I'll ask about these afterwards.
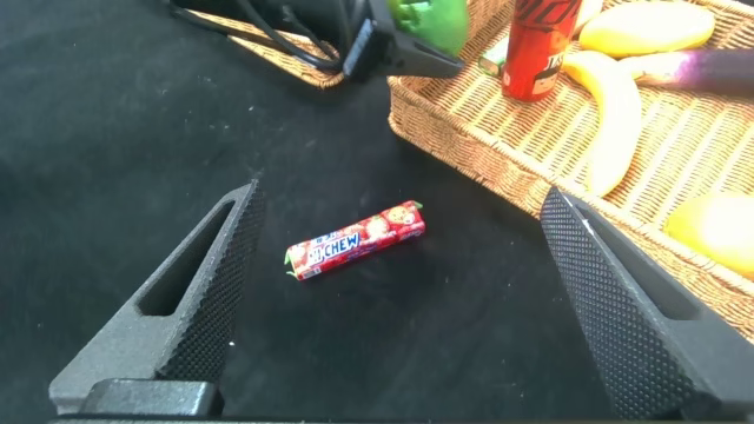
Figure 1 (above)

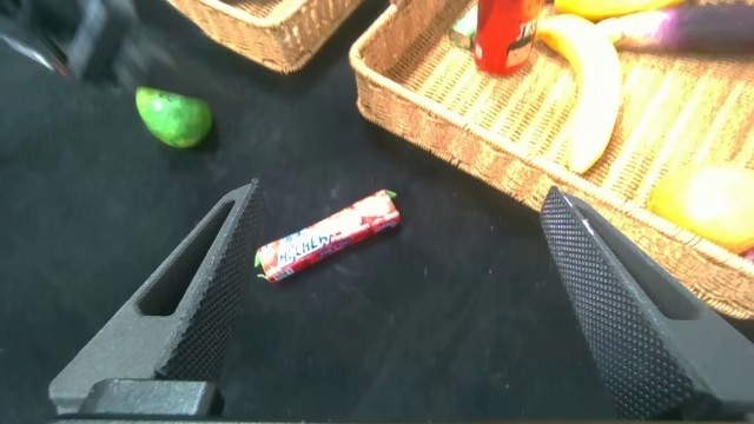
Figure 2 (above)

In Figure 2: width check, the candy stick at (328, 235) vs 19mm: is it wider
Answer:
Yes
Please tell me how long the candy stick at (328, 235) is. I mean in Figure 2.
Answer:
126mm
